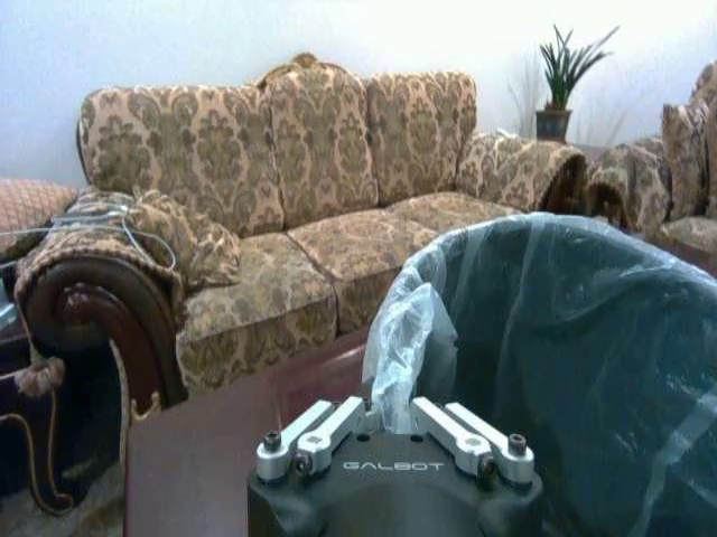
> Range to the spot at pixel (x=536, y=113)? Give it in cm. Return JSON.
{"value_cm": 287.4}
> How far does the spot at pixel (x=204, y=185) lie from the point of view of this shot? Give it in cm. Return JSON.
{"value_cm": 161.8}
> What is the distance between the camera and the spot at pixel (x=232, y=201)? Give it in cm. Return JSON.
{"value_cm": 167.9}
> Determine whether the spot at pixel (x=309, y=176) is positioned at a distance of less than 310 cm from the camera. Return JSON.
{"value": true}
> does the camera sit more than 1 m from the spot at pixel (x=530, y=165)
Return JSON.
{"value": true}
